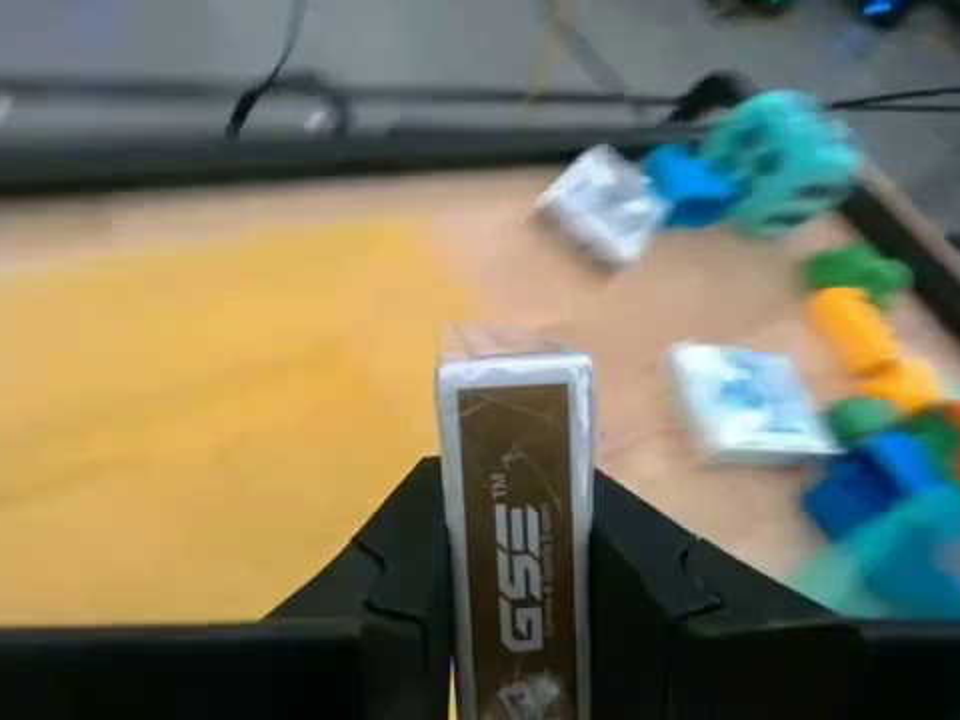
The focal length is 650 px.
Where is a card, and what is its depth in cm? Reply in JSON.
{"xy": [515, 509], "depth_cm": 7.8}
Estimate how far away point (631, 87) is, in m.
2.763
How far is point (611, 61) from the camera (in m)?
2.833
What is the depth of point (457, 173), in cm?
38.8
